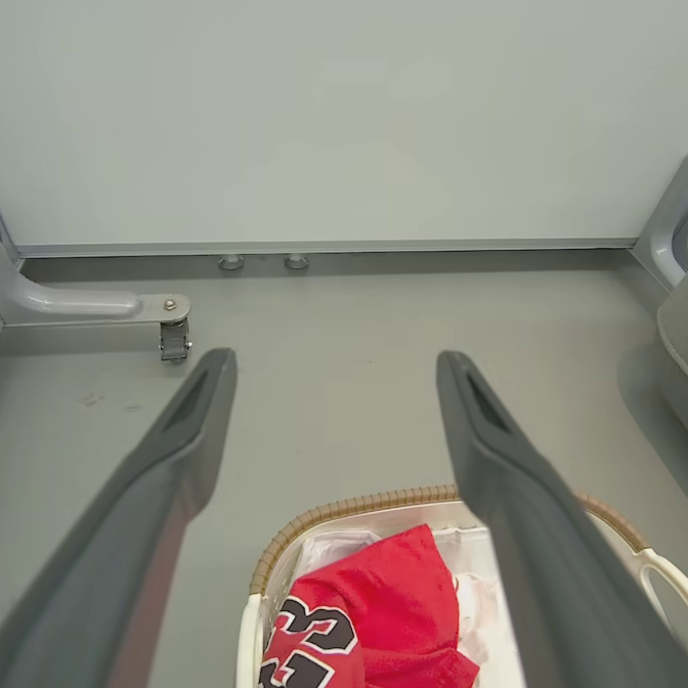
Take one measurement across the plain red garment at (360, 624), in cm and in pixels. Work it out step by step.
True size ≈ 13.0 cm
Endpoints: (274, 624), (458, 624)
Size in pixels = 458 − 274 = 184 px
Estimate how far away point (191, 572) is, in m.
0.464
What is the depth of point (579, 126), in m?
0.639
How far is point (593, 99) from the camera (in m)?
0.616
